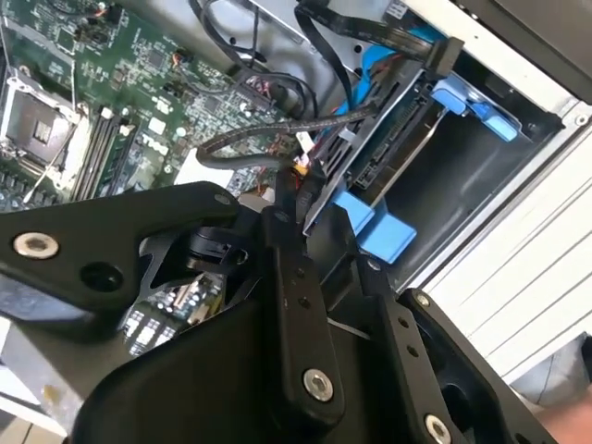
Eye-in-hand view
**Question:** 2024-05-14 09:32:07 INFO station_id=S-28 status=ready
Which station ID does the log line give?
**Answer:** The log line gives the station ID as S-28.

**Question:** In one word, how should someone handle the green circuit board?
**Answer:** Gently

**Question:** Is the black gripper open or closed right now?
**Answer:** It looks partly open, with a gap between its two fingers.

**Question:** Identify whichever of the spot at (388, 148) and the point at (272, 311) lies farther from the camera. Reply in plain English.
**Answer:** The more distant is the spot at (388, 148).

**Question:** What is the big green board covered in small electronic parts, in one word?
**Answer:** Motherboard

